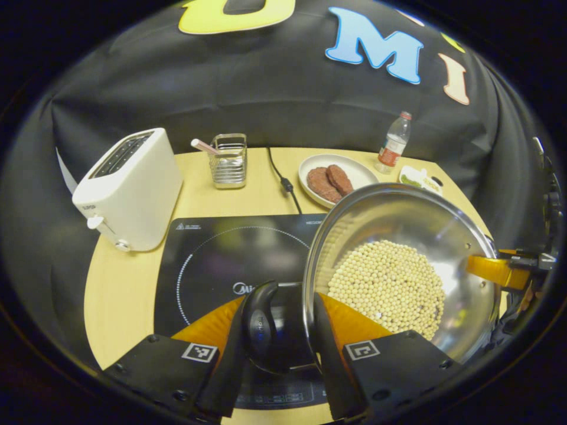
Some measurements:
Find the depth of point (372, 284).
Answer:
172 millimetres
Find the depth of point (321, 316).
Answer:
101 millimetres
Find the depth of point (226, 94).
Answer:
351 millimetres
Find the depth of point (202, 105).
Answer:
364 millimetres
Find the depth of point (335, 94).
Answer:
369 millimetres
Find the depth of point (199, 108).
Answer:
369 millimetres
